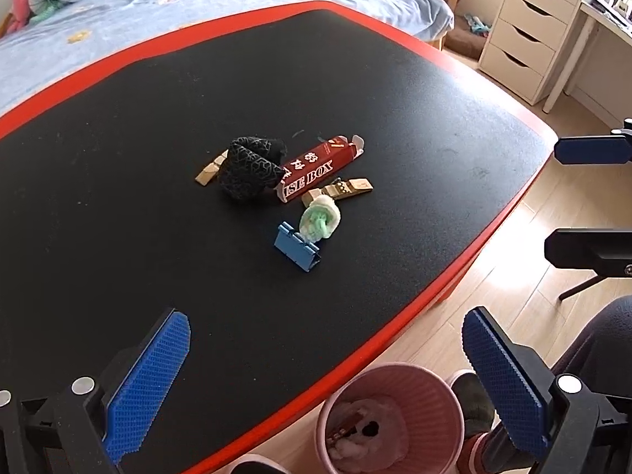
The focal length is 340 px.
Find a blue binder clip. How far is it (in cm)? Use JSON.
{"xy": [298, 247], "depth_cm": 22.3}
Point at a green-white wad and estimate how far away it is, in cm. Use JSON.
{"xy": [320, 219], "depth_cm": 23.4}
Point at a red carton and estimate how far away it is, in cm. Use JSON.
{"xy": [317, 168], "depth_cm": 26.9}
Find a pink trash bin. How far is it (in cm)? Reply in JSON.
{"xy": [391, 432], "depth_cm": 53.2}
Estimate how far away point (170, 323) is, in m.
0.10
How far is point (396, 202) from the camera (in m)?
0.27
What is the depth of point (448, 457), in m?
0.37
